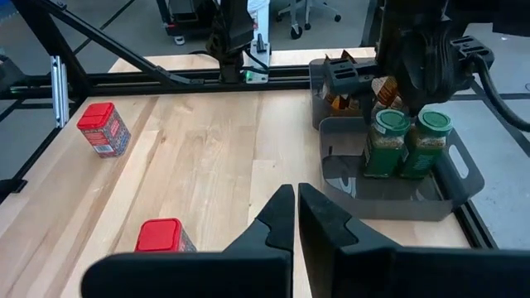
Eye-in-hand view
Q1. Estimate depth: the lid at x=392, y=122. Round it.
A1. 37 cm.

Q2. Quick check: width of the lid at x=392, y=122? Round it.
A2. 5 cm.

